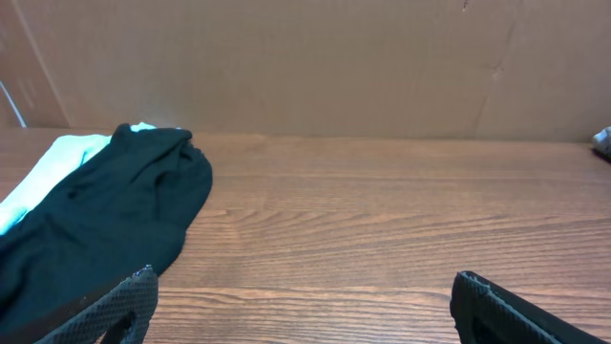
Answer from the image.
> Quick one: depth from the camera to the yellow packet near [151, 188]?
I can't answer that: there isn't a yellow packet in the photo.
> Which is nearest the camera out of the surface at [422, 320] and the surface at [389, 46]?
The surface at [422, 320].
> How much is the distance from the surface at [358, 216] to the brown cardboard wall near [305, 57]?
Approximately 29.8 centimeters.
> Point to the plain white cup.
I can't see the plain white cup here.
